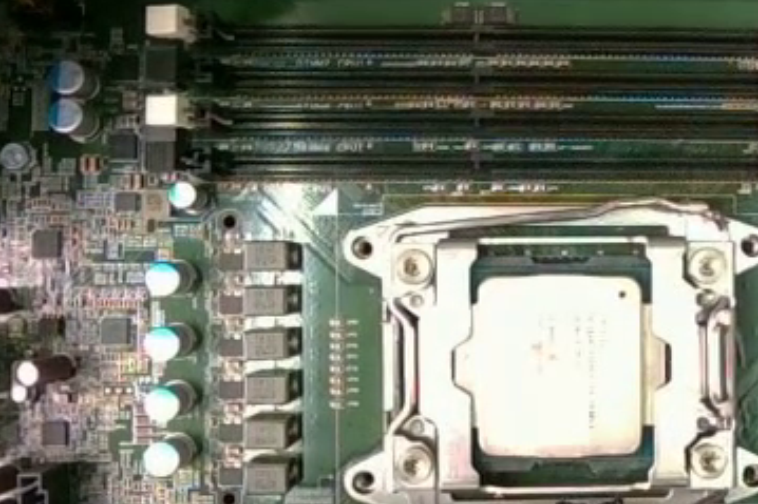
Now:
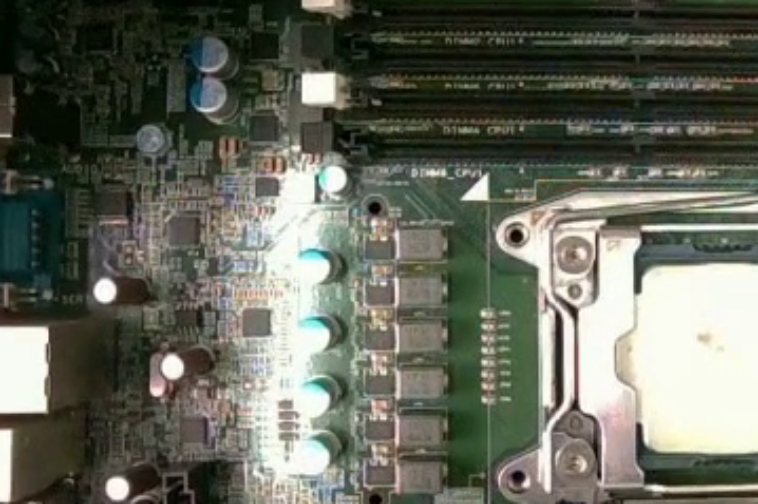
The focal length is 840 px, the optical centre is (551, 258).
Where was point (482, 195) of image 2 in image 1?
[331, 209]
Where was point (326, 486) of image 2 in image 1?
[182, 486]
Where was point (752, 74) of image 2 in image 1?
[591, 93]
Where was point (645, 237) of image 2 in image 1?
[483, 249]
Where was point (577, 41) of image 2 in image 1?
[423, 62]
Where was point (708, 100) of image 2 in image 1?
[547, 118]
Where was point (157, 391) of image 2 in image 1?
[18, 396]
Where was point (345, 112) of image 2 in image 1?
[195, 132]
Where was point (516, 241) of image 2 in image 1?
[364, 253]
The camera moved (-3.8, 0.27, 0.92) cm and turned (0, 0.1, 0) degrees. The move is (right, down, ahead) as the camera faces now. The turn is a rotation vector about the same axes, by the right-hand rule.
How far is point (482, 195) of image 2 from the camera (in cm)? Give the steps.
Match in image 1: (331, 209)
Lens distortion: small
Without the rotation = (331, 209) rotated by (0, -0.1, 0) degrees = (329, 209)
Parallax in x = 329 - 482 = -153 px
Pixels from centre = 329 - 551 = -222 px
Depth = (focal length × move right - pixels from centre × move ahead) / parallax = (840 × (-3.8) - (-222) × 0.92) / (-153) = (-3192 - (-204.24)) / (-153) = -2987.76 / (-153) = 19.5 cm
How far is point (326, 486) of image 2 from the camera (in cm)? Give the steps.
Match in image 1: (182, 486)
Lens distortion: small
Without the rotation = (182, 486) rotated by (0, -0.1, 0) degrees = (180, 486)
Parallax in x = 180 - 326 = -146 px
Pixels from centre = 180 - 551 = -371 px
Depth = (focal length × move right - pixels from centre × move ahead) / parallax = (840 × (-3.8) - (-371) × 0.92) / (-146) = (-3192 - (-341.32)) / (-146) = -2850.68 / (-146) = 19.5 cm
